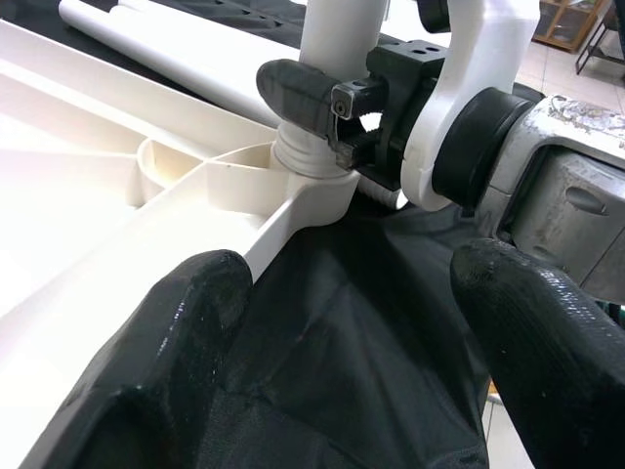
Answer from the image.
### Is the point at <320, 135> more than 86 millimeters from where the picture was taken? Reply YES or NO.
YES

### Compare the depth of the point at <209, 329> and the point at <466, 105>; which is closer to the camera? Answer in a sentence.
That's the point at <209, 329>.

### Identify whichever of the point at <257, 147> and the point at <210, 88> lies farther from the camera. Answer in a sentence.
The point at <210, 88>, it's more distant.

### Estimate depth: the point at <342, 280>. Tell me briefly.
Somewhere near 188 millimeters.

### I'd like the distance from the camera to the point at <415, 424>. Tell me briefly.
140 millimeters.

### How far would I have to move to get from the point at <342, 280> to the point at <320, 135> in a straight line? Answer in a sentence.
They're about 69 millimeters apart.

